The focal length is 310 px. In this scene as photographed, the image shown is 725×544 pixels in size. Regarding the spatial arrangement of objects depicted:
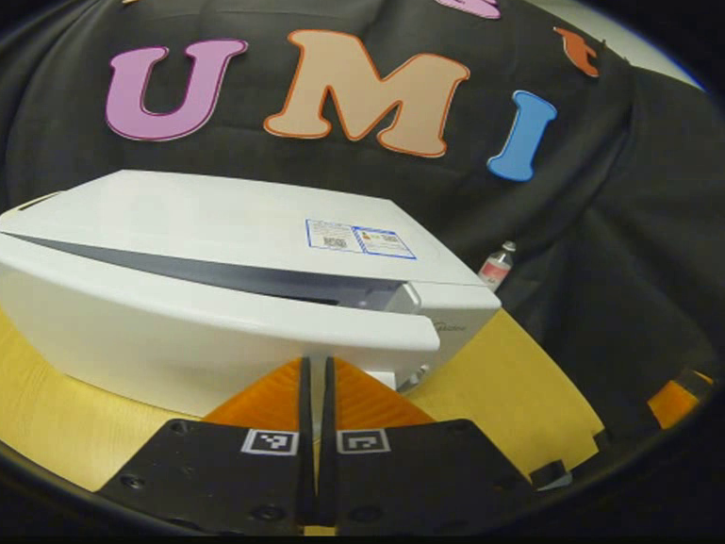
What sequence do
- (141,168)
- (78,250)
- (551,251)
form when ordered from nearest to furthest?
(78,250), (141,168), (551,251)

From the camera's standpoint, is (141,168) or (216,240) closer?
(216,240)

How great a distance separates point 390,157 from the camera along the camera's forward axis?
520 mm

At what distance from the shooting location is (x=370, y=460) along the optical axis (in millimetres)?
67

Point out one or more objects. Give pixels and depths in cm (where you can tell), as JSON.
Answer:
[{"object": "microwave", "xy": [205, 287], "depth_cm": 13.8}, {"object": "desk", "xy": [26, 398]}]

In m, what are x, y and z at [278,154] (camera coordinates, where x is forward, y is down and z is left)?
(0.480, -0.237, 0.144)

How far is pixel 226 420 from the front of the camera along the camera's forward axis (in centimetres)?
8.4

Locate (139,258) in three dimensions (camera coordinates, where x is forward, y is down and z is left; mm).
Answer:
(141, -7, 129)

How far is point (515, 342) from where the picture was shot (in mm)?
561

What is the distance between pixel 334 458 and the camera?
6.8cm

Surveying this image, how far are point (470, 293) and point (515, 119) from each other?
0.53 m

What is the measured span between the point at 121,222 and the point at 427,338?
0.22m

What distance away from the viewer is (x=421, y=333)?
0.16 meters

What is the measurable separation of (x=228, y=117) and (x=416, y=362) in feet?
1.69

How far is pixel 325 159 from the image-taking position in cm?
50.1

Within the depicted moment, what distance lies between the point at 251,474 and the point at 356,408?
5.1 centimetres

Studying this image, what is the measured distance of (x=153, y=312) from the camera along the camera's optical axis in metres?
0.12

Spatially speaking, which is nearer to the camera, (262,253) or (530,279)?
(262,253)
